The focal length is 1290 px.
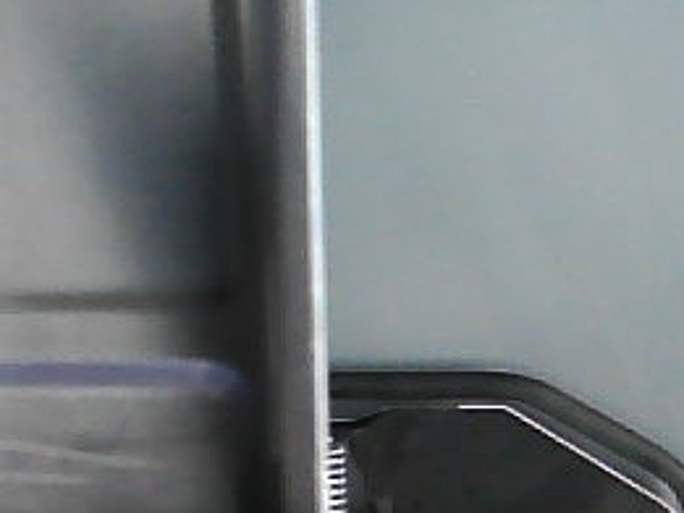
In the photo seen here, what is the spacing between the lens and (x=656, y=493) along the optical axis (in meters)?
1.058

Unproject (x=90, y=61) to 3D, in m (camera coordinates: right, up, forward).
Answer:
(-0.023, 0.018, 0.119)

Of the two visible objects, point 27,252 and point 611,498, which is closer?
point 27,252

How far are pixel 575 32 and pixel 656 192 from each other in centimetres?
12.4

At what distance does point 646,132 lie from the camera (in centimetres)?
90.3

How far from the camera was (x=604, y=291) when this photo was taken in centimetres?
93.5

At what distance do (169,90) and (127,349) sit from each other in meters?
0.026

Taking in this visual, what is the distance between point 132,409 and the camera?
0.415ft

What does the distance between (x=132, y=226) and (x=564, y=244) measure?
0.830 meters

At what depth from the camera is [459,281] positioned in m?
1.032

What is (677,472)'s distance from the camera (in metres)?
1.079

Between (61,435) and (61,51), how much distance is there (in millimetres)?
38

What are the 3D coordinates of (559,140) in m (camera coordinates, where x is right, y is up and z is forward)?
(0.153, 0.082, 0.925)

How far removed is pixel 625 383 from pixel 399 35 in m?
0.327

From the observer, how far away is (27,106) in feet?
0.392

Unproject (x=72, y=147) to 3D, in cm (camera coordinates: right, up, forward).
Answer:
(-2.5, 1.0, 12.0)

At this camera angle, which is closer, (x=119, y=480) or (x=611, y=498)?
(x=119, y=480)

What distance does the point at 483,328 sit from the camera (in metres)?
1.056

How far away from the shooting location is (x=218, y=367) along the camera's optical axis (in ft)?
0.411

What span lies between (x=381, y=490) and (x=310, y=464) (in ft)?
3.168
